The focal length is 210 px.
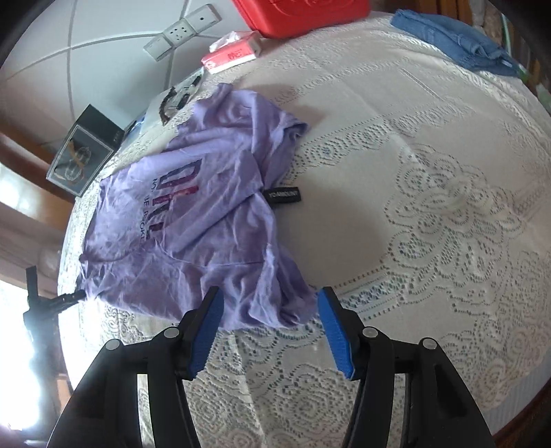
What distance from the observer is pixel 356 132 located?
0.625 feet

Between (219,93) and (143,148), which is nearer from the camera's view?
(219,93)

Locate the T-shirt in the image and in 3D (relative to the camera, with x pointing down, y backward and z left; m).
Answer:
(193, 220), at (-0.015, -0.218, 0.085)

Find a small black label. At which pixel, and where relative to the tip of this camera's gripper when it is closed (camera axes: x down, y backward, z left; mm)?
(282, 196), offset (-70, -57, -9)

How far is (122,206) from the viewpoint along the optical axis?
32.5cm

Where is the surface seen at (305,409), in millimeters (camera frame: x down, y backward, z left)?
(143, -128, -28)

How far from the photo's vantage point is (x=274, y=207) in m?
0.198

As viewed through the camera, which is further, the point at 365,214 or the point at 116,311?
the point at 116,311

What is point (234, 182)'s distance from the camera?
0.209m

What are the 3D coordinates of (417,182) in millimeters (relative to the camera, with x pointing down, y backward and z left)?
(-47, -152, -130)

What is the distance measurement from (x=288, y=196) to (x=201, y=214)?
0.096 m

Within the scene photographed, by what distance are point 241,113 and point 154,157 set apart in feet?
0.534

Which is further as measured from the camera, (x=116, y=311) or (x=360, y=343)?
(x=116, y=311)

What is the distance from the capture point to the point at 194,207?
9.04 inches

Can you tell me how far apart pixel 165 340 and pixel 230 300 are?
107 mm

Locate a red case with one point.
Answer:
(299, 13)

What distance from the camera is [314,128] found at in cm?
21.2

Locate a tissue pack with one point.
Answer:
(232, 51)

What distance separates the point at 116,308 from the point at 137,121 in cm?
51.3

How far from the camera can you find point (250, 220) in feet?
0.623

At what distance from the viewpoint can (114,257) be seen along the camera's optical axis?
0.936 ft
